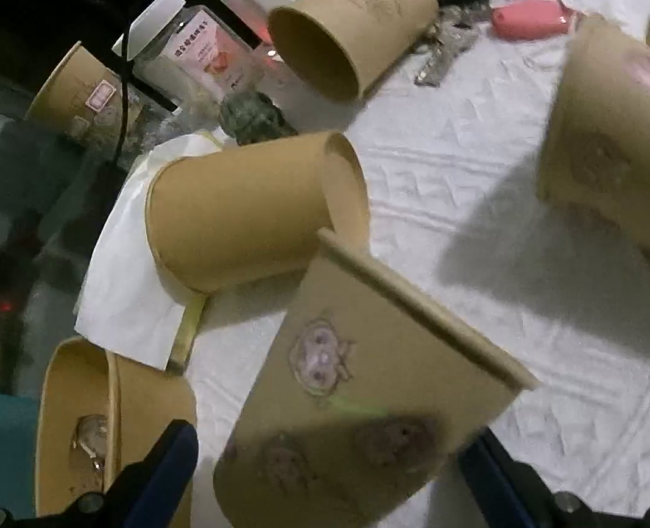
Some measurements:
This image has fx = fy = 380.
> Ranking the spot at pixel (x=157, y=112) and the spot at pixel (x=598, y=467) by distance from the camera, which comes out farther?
spot at pixel (x=157, y=112)
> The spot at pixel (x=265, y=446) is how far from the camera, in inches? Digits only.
3.4
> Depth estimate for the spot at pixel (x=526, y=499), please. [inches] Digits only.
2.5
